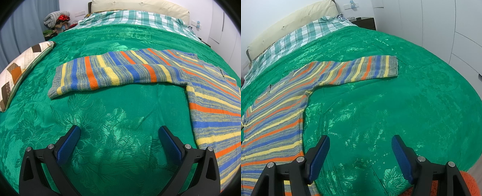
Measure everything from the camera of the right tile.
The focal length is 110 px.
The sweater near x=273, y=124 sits 25.3 centimeters from the camera.
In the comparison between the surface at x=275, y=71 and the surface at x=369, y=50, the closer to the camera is the surface at x=369, y=50.
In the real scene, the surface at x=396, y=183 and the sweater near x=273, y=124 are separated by 34.9 centimeters, point to point.
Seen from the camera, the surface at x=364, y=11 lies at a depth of 161.1 centimeters.
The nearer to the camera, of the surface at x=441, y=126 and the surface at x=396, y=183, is the surface at x=396, y=183.
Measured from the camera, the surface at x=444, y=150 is 13.2 centimeters away.
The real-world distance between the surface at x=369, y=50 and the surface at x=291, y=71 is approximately 36.8 centimeters.
